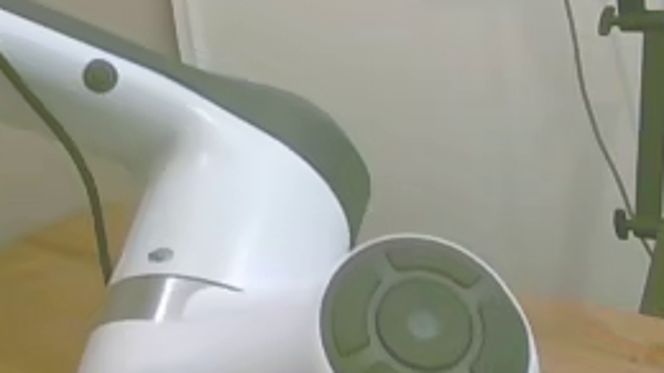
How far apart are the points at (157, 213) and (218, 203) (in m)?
0.03
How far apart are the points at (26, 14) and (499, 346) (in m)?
0.22
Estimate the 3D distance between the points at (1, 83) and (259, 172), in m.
0.11
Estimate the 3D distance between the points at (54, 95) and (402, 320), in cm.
16.9
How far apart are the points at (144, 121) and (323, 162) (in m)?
0.08
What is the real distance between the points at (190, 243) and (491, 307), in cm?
12.0
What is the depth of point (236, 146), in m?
0.42
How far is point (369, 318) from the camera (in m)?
0.33
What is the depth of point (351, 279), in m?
0.34
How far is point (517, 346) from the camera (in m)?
0.33
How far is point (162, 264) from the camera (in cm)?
39.1
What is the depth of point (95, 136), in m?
0.43
